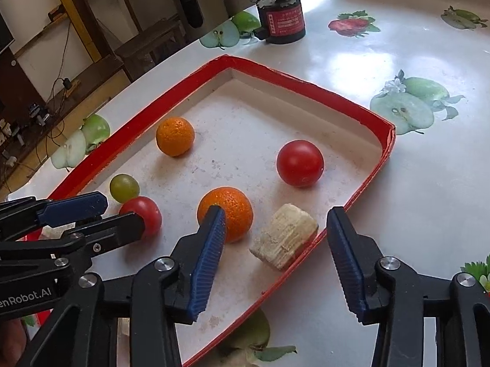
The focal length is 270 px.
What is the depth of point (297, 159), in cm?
17.5
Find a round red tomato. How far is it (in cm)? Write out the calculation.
Location: (300, 160)
Edges: (276, 163), (323, 163)
Span in the image = 323 − 276 = 47 px
Actual span ≈ 3.2 cm
Distance = focal length × actual span ÷ span in the image = 270 × 3.2 ÷ 47 = 18.4 cm
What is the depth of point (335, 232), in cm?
10.1
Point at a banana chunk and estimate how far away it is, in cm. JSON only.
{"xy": [280, 242], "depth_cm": 14.3}
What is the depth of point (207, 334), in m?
0.132
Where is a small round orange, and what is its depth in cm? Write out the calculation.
Location: (232, 200)
Edges: (204, 195), (249, 228)
Span in the image = √((249 − 204)² + (228 − 195)²) = 56 px
Actual span ≈ 3.5 cm
Distance = focal length × actual span ÷ span in the image = 270 × 3.5 ÷ 56 = 16.9 cm
